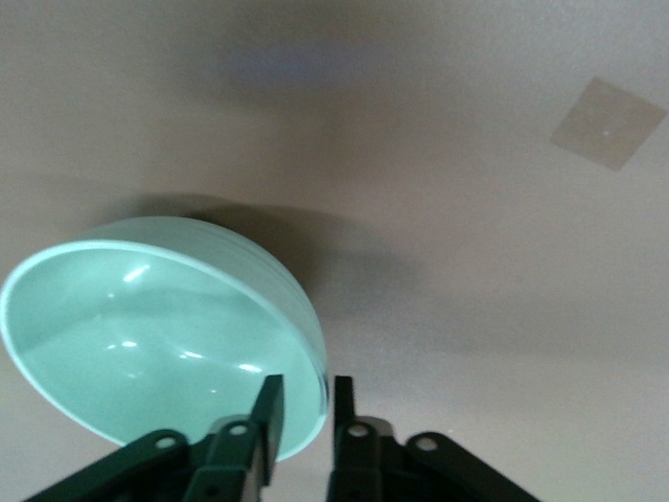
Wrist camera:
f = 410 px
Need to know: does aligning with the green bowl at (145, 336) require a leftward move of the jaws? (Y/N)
Y
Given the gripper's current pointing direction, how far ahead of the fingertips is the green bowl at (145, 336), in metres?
about 0.042 metres
